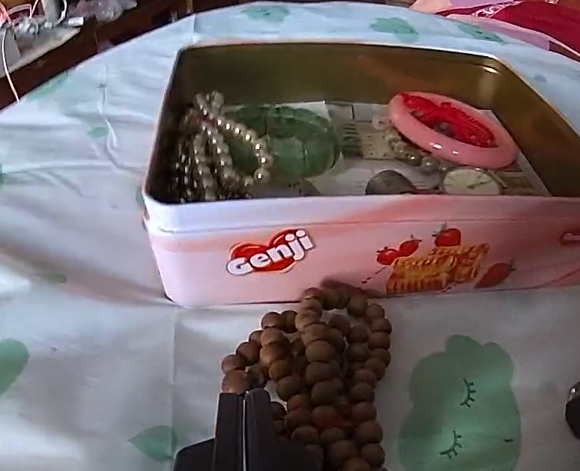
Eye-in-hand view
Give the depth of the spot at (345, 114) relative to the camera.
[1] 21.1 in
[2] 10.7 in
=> [2]
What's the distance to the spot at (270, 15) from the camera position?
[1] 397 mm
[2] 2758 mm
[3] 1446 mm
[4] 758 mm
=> [1]
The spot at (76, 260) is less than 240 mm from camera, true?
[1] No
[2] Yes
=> [2]
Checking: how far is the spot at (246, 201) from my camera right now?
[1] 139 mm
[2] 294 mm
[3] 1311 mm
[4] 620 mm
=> [1]
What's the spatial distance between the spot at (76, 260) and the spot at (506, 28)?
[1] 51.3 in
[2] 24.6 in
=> [2]
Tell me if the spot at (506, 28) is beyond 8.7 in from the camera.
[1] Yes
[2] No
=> [1]
